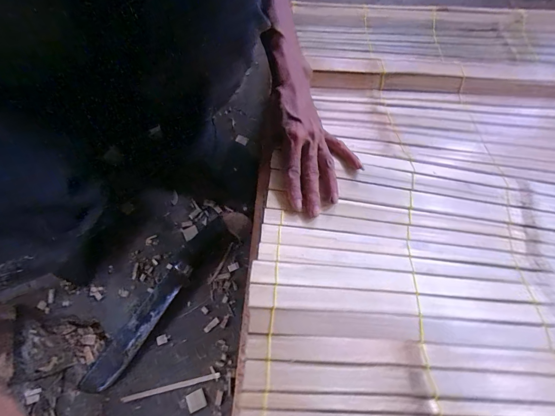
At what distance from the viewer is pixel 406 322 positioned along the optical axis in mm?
324

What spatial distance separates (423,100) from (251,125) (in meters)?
0.308

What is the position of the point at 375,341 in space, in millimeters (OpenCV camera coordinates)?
(101, 138, 313)

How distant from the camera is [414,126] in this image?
1.603 feet

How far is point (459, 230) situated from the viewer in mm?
398

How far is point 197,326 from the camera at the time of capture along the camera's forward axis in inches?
18.17

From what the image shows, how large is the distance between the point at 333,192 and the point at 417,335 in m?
0.180

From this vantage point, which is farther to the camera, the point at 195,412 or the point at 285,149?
the point at 195,412

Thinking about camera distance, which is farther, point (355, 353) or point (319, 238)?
point (319, 238)

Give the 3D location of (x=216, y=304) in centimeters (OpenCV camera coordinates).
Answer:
(-9.6, 15.2, 47.5)

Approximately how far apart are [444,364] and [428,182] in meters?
0.218

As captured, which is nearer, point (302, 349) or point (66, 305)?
point (302, 349)

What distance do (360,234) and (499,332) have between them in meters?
0.176

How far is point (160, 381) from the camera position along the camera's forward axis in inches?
17.26

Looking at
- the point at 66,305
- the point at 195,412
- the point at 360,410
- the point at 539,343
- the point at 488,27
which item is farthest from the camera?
the point at 488,27

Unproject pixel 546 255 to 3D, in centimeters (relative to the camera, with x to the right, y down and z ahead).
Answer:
(35.1, 6.3, 39.7)

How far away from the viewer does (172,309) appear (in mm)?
471

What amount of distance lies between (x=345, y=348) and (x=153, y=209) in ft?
1.285

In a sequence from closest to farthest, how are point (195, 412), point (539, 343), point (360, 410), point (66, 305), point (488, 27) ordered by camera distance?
point (360, 410), point (539, 343), point (195, 412), point (66, 305), point (488, 27)

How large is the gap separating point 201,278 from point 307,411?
0.873ft

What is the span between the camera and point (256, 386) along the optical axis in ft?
0.955

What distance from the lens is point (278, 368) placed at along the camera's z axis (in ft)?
0.986

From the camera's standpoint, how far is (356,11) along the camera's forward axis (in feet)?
2.211
